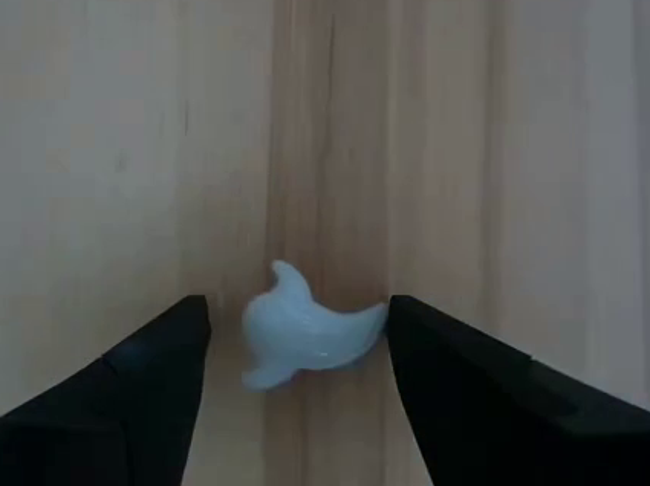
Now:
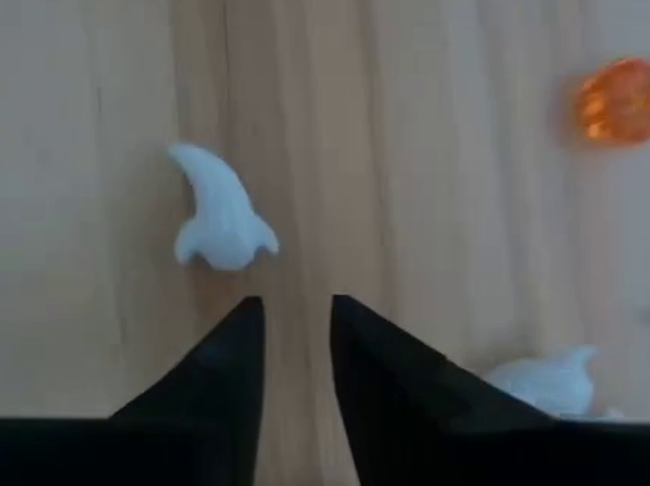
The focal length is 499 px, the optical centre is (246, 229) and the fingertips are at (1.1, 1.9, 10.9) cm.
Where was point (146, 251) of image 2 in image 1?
[218, 276]
